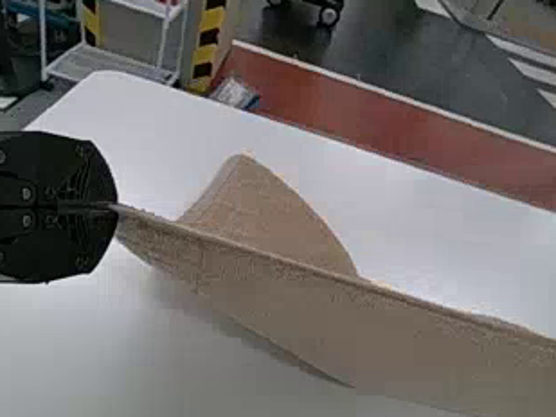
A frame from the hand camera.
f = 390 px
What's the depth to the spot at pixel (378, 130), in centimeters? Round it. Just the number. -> 253
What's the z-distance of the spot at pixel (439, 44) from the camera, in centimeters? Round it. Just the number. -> 460
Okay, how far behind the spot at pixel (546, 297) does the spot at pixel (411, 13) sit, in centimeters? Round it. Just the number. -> 495
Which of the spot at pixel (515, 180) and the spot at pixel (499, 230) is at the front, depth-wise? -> spot at pixel (499, 230)
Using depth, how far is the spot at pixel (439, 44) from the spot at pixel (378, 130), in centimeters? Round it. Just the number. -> 278
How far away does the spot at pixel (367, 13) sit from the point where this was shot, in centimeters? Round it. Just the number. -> 474
